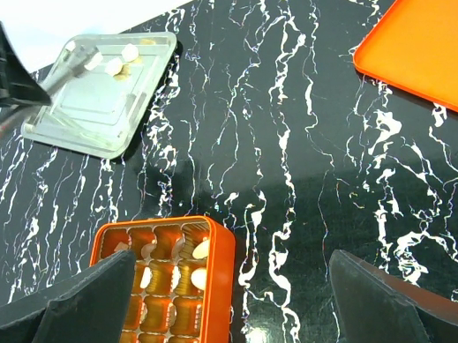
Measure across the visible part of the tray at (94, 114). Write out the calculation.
Real size ≈ 25.7 cm
Edge pixels: (69, 148), (125, 34)
Size in the image = √((125 - 69)² + (148 - 34)²) = 127 px
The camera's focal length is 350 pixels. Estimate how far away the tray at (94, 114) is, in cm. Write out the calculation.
Distance from the camera = focal length · real size / size in the image = 350 · 25.7 / 127 = 70.8 cm
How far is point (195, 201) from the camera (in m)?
0.48
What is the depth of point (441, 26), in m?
0.40
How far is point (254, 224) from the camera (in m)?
0.43
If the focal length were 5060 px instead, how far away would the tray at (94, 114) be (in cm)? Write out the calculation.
Distance from the camera = focal length · real size / size in the image = 5060 · 25.7 / 127 = 1024.0 cm
